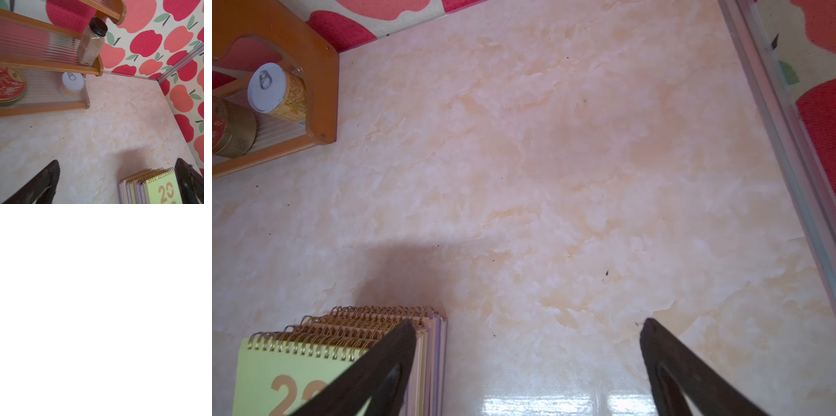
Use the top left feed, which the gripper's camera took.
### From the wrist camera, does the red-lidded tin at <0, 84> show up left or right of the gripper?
left

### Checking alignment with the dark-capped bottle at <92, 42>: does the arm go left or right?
left

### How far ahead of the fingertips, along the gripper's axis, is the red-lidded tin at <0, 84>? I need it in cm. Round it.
21 centimeters

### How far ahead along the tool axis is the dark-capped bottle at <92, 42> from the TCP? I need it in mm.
232 millimeters

